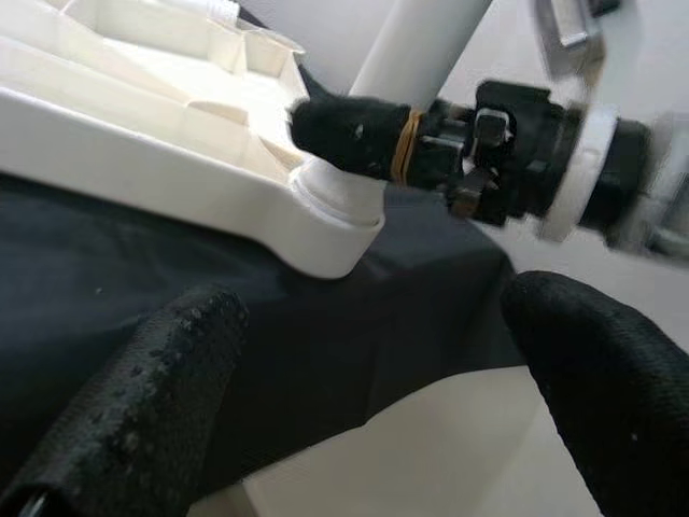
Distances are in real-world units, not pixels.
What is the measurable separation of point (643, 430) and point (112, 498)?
0.07 metres

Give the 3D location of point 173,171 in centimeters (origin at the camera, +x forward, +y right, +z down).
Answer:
(20.2, -8.3, -4.0)

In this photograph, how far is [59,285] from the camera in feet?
0.52

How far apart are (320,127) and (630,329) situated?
162 mm

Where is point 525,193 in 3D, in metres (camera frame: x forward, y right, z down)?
(0.170, 0.068, -0.025)

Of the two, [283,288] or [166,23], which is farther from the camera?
[166,23]

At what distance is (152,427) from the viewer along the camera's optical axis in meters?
0.06

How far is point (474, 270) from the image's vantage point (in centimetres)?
34.8

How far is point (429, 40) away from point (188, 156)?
118 millimetres

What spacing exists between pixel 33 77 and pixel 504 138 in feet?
0.68

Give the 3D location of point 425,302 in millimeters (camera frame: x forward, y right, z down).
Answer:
(308, 52, 31)

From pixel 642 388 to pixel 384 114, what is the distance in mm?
152

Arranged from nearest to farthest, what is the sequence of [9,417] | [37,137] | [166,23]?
1. [9,417]
2. [37,137]
3. [166,23]

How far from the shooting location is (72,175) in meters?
0.19

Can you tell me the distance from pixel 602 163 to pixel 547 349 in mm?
97

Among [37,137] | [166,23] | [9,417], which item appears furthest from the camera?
[166,23]

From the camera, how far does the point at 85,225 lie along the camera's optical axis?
7.31 inches

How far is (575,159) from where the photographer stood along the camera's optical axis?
15.6cm

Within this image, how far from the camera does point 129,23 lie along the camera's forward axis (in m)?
0.36

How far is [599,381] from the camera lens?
0.07 meters

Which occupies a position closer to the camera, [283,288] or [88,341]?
[88,341]

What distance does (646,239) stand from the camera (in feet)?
0.50
